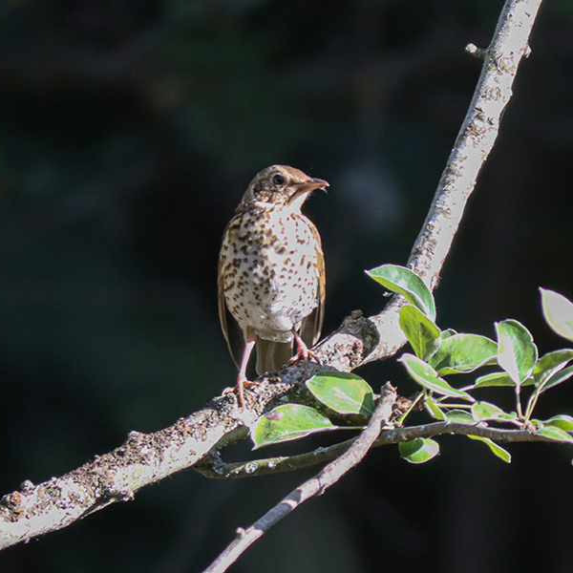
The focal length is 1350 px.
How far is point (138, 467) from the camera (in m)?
0.832
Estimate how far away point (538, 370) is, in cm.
83.5
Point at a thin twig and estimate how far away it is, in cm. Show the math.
Position in the image: (342, 448)
Edges: (199, 471), (565, 442)
Apparent span = √((565 - 199)² + (471 - 442)²) = 367 px
True span ≈ 23.6 cm
Distance = focal length · true span / apparent span = 1350 · 23.6 / 367 = 86.8 cm
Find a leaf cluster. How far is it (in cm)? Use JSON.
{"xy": [504, 368], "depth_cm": 80.4}
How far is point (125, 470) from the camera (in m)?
0.827
